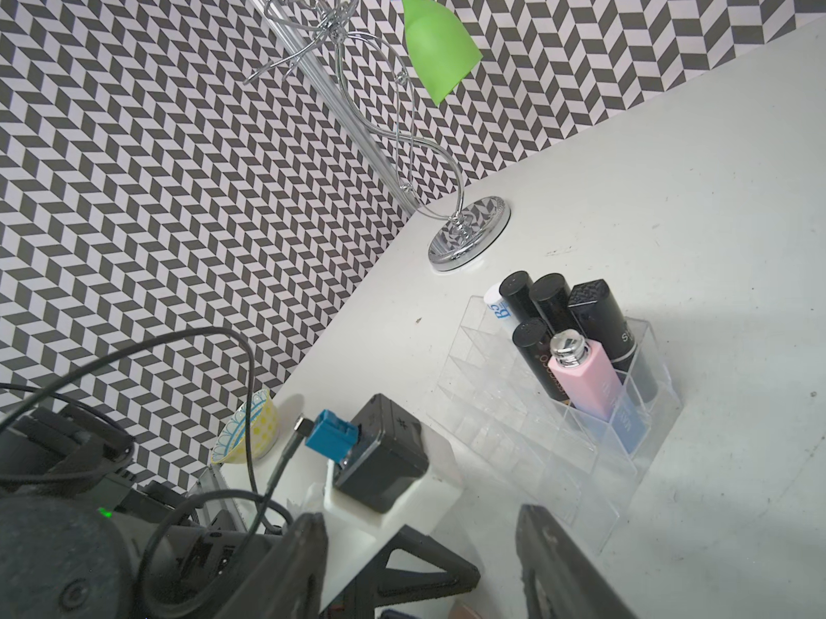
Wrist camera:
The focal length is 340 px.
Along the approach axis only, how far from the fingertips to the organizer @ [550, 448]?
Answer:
11.7 cm.
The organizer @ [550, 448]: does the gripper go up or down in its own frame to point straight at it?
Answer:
Down.
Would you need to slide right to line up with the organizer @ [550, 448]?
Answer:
Yes.
